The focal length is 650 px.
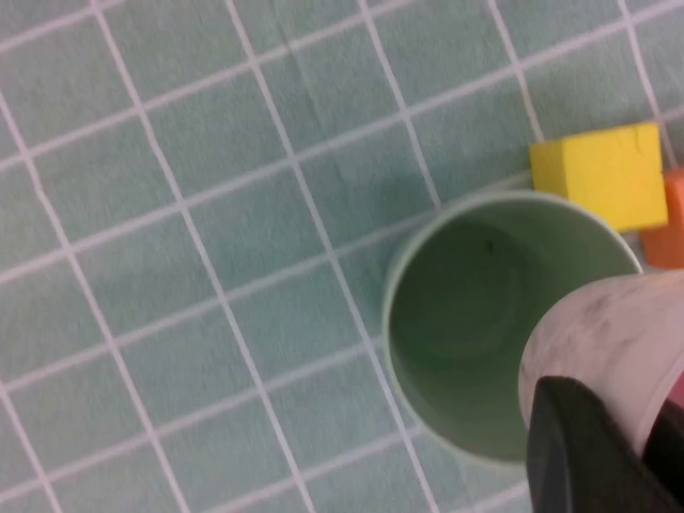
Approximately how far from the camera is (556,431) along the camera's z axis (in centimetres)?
10.0

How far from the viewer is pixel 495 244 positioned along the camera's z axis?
0.28 meters

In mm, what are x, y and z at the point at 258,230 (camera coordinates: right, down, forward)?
(-37, -14, 277)

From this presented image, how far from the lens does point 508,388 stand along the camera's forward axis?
24.5 centimetres

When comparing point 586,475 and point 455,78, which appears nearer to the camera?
point 586,475

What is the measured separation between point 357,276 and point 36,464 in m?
0.16

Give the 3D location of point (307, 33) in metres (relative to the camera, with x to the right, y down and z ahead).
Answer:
(-0.016, -0.097, 0.275)

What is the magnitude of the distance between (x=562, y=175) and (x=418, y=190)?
6.0 centimetres

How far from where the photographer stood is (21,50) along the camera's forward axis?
10.67 inches

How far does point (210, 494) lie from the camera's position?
11.07 inches

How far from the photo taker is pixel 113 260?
0.903 ft

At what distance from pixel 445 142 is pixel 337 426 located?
0.13m

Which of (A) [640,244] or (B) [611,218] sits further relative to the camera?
(A) [640,244]

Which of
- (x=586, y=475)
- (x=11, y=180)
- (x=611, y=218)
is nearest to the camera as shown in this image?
(x=586, y=475)

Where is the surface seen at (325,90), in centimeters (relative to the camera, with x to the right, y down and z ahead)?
(-0.8, -7.4, 27.6)

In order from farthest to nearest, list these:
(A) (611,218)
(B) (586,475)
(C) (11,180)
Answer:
(C) (11,180) → (A) (611,218) → (B) (586,475)

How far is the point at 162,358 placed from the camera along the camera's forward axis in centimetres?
27.8

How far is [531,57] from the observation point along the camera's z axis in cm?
27.9

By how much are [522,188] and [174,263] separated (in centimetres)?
15.2

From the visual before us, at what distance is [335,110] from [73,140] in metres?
0.11

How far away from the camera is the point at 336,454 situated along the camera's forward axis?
0.28 metres

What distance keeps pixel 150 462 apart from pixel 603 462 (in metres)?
0.23

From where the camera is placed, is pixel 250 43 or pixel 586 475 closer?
pixel 586 475
